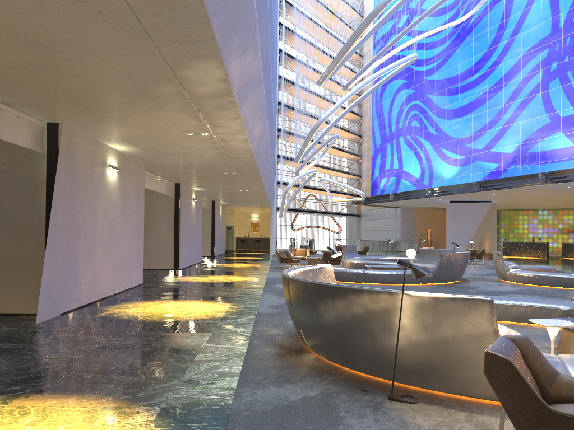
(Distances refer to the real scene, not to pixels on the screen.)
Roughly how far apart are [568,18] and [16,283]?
92.2 ft

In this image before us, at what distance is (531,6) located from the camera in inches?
1096

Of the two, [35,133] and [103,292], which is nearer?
[35,133]

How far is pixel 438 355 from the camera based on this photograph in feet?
14.8

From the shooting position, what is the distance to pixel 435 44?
3643cm

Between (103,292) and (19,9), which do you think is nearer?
(19,9)

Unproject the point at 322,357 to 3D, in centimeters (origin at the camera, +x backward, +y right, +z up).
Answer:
(-587, 42, -148)

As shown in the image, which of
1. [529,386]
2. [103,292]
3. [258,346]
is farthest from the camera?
[103,292]

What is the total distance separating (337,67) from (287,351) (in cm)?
2030

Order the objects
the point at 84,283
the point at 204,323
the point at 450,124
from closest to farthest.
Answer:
the point at 204,323 < the point at 84,283 < the point at 450,124

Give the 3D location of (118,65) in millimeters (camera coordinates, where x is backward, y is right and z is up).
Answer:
(-5799, -1966, 1948)

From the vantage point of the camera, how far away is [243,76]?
23.0 ft

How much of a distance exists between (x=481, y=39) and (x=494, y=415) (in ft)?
107

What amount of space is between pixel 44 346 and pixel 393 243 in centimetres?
4804

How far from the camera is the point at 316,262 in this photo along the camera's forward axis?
73.4ft

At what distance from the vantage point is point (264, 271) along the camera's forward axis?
19.6m

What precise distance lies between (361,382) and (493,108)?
29.7 metres

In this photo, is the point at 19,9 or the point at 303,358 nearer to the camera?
the point at 19,9

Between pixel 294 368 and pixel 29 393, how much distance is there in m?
2.64

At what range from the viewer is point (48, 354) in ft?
19.9

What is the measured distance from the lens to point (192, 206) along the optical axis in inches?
873

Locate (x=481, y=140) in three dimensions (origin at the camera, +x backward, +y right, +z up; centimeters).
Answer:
(-3160, 1239, 584)

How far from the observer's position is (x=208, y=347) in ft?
21.5
